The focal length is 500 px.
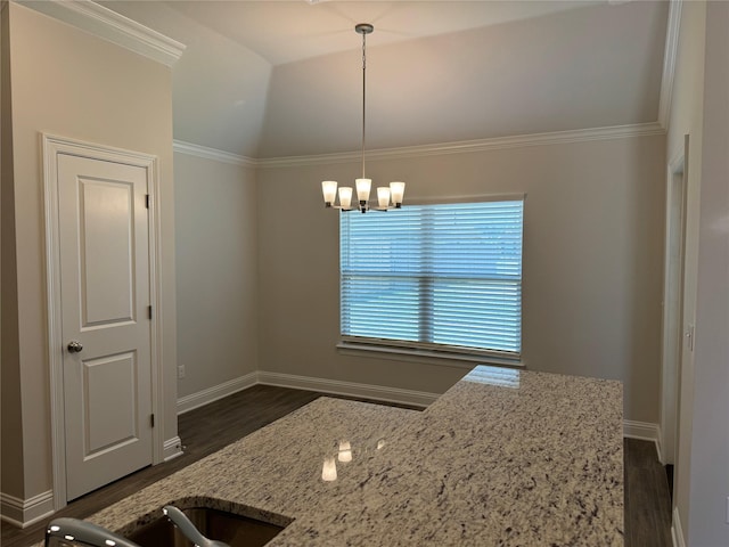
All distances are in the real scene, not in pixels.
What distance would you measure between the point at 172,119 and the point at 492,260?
9.70ft

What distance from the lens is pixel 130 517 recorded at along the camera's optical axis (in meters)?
1.13

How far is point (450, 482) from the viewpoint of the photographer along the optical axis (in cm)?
109

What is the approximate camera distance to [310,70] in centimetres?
427

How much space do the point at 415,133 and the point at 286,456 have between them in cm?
369

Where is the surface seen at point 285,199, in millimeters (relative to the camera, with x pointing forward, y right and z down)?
(5402, -858, -796)

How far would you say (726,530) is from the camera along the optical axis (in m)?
2.24

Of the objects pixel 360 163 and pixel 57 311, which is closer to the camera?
pixel 57 311

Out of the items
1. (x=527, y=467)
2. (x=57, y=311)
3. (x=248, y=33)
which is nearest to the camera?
(x=527, y=467)

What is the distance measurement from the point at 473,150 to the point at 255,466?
3764 mm

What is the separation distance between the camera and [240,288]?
5.37m

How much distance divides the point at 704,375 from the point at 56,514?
3.51 metres

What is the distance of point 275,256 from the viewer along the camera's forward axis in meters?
5.51

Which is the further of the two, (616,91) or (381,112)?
(381,112)

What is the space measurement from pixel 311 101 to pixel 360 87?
54 centimetres

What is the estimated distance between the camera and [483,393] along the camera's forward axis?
5.88ft

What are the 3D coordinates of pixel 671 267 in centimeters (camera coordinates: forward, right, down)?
(354, 218, -4)

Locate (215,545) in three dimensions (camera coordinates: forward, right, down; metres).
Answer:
(1.06, -0.32, 0.58)

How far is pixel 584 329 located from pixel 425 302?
1.45 m

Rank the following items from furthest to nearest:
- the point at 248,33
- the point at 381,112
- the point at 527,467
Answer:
the point at 381,112, the point at 248,33, the point at 527,467

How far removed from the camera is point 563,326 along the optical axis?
14.0 feet

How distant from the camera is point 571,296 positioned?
4223mm

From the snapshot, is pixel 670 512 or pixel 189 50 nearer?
pixel 670 512
